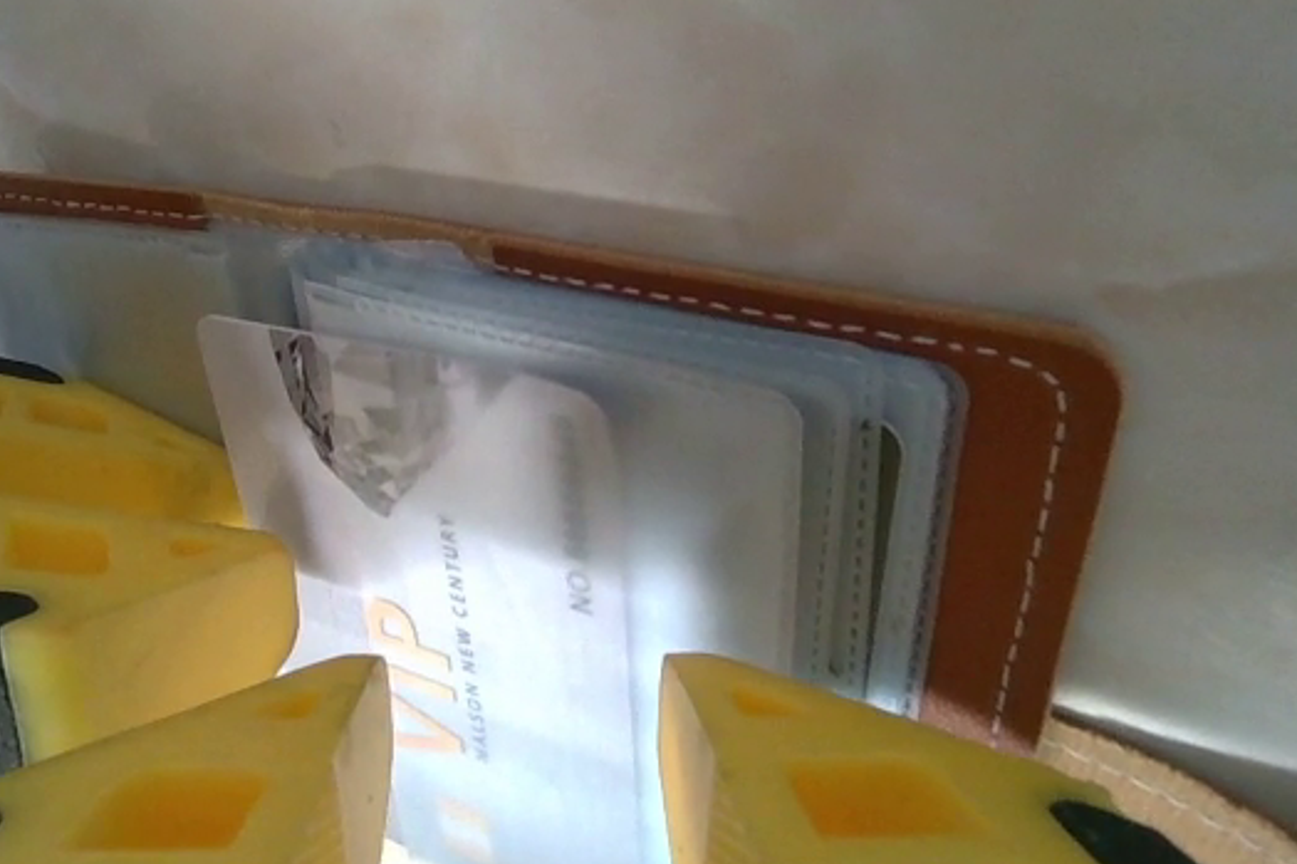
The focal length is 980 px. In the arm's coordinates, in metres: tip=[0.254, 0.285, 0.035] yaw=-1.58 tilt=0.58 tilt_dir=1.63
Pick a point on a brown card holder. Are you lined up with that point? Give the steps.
Brown card holder: pixel (1040, 382)
Spot straight below the gripper: (601, 606)
Error right in the picture: about 0.035 m
Error up in the picture: about 0.033 m
Picture right, in the arm's axes = (cos(yaw), sin(yaw)) = (cos(-1.58), sin(-1.58)) = (-0.009, -1.000)
Picture up, in the arm's axes = (-sin(yaw), cos(yaw)) = (1.000, -0.009)
Move = error right * picture right + error up * picture up = 0.035 * (-0.009, -1.000) + 0.033 * (1.000, -0.009) = (0.033, -0.035) m
Goal = tip + move = (0.254, 0.285) + (0.033, -0.035) = (0.287, 0.250) m
Distance to move = sqrt(0.033^2 + (-0.035)^2) = 0.048 m
Lined up (within 0.02 m)? 0.048 >= 0.02, so no
